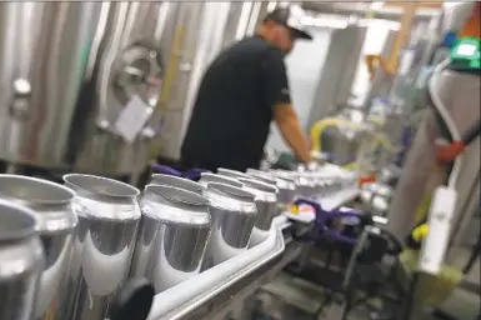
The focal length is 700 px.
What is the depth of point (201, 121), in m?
3.351
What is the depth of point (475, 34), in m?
3.187
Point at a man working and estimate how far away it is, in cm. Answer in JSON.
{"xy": [246, 101], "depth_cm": 326.1}
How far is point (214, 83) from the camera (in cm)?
330.9
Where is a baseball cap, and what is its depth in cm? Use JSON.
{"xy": [289, 21], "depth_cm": 350.6}
